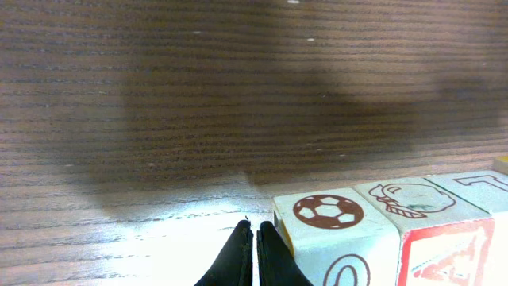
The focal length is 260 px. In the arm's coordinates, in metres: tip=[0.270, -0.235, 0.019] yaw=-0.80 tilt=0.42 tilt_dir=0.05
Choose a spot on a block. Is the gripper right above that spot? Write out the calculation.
Block: at (341, 238)
Spot straight below the gripper: (236, 206)
Error right in the picture ≈ 0.018 m
Error up in the picture ≈ 0.011 m (measured in the arm's xy plane; from this camera angle, the point appears below the landing spot)
Picture right, in the arm's axes = (cos(yaw), sin(yaw)) = (cos(-0.80), sin(-0.80)) = (0.697, -0.717)
Picture up, in the arm's axes = (-sin(yaw), cos(yaw)) = (0.717, 0.697)
Move = error right × picture right + error up × picture up = 0.018 × (0.697, -0.717) + 0.011 × (0.717, 0.697) = (0.020, -0.005) m
Goal = tip + move = (0.270, -0.235) + (0.020, -0.005) = (0.290, -0.240) m
Length of the move = √(0.020² + (-0.005)²) = 0.021 m
Lined up (within 0.02 m)? 0.021 ≥ 0.02, so no
